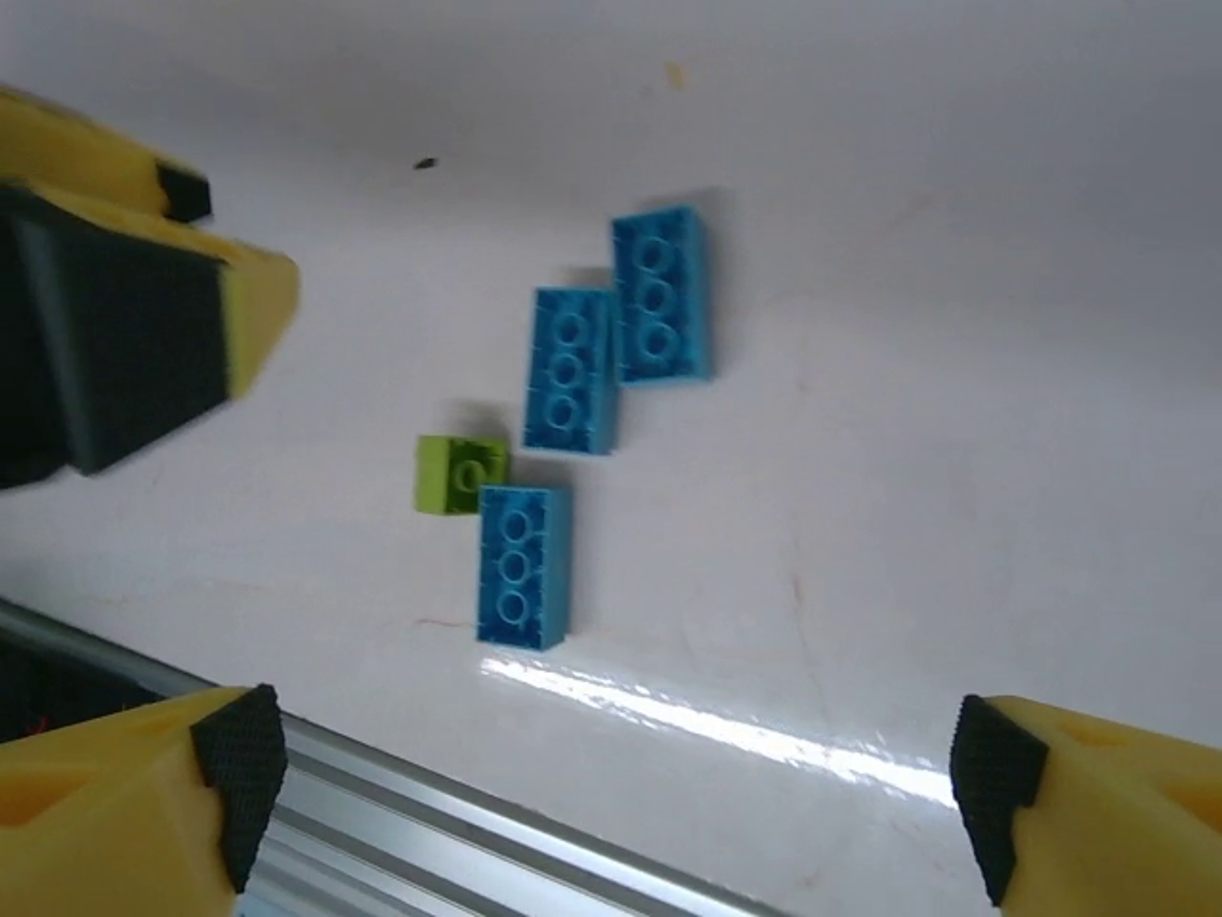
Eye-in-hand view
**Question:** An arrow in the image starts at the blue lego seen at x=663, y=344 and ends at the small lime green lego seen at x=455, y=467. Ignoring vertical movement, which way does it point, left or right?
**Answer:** left

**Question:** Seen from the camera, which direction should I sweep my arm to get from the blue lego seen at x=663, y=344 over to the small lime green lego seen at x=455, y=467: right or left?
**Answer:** left

